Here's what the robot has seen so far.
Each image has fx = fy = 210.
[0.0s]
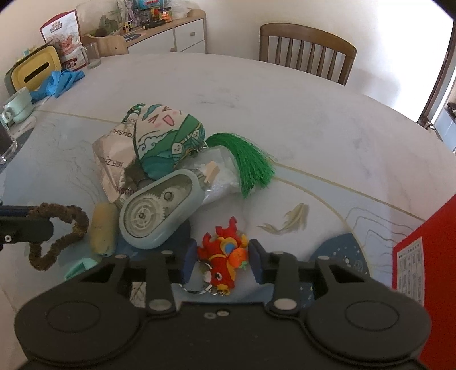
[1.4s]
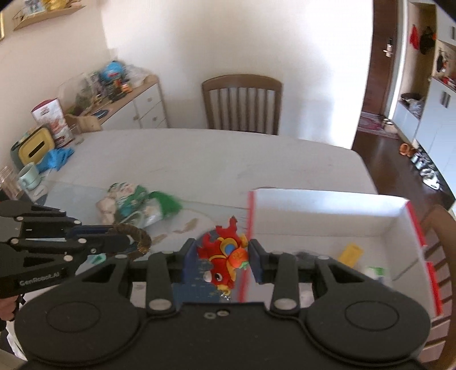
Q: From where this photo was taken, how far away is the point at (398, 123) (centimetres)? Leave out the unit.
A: 195.0
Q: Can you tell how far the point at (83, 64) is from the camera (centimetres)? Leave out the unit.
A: 87.9
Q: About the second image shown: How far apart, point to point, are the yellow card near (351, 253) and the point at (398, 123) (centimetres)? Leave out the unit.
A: 284.8
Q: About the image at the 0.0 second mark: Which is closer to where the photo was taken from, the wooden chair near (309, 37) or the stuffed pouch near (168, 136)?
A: stuffed pouch
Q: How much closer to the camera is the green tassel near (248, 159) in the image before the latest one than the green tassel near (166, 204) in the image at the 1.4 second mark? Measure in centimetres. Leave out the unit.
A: 21.8
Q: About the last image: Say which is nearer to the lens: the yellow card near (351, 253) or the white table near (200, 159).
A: yellow card
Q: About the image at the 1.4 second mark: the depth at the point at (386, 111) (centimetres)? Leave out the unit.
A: 213.8
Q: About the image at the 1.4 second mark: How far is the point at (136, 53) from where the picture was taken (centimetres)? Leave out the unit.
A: 105.2
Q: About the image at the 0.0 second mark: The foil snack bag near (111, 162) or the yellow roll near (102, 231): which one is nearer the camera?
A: yellow roll
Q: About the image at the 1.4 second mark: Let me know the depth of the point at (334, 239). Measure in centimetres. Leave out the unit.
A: 34.4
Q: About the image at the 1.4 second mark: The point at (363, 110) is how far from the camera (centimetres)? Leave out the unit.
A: 233.4
